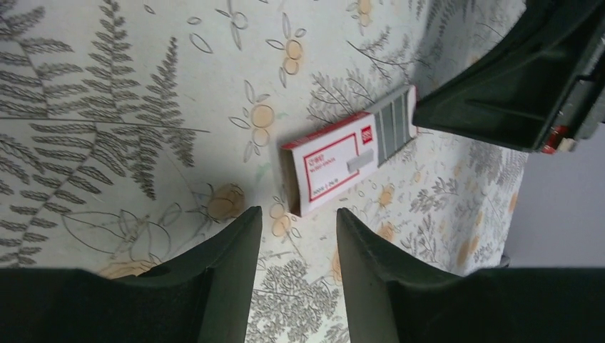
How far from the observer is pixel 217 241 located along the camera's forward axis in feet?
0.323

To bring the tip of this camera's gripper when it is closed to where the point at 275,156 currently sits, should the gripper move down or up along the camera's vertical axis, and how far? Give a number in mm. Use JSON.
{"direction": "up", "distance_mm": 28}

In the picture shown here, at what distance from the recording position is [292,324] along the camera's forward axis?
19.4 cm

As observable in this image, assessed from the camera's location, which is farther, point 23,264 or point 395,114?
point 395,114

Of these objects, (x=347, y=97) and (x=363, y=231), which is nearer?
(x=363, y=231)

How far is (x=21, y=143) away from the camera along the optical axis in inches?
3.54

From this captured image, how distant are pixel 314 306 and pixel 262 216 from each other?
0.088 metres

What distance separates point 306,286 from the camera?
0.642ft

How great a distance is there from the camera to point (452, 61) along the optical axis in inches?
10.49

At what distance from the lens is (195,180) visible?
12.9 cm

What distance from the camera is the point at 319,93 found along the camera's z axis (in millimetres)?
168

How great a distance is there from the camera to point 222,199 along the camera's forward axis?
0.140 m

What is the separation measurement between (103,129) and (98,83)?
0.015 metres

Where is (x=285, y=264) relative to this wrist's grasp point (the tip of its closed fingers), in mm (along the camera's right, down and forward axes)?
(-8, 33, 29)

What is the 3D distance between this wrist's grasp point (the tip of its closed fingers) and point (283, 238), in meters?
0.030

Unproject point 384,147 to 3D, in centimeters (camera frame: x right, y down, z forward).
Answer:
(5.4, -1.8, 20.4)

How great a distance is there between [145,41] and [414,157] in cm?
21.5

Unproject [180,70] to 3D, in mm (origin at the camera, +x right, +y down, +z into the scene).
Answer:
(-47, -40, 116)

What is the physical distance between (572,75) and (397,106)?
10.2 centimetres

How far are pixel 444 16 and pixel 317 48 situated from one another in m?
0.146

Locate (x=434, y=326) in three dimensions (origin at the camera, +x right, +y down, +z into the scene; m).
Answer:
(0.020, 0.023, 0.047)

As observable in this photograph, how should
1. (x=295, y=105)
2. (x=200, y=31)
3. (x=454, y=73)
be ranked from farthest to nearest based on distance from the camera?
1. (x=454, y=73)
2. (x=295, y=105)
3. (x=200, y=31)

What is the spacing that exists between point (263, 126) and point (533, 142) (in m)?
0.182

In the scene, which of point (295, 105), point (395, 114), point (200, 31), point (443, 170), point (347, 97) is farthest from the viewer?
point (443, 170)

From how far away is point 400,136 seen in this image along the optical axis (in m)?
0.219

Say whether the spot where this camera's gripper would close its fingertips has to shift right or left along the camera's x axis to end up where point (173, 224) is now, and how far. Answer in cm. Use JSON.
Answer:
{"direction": "left", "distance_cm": 5.2}

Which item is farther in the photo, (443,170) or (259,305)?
(443,170)
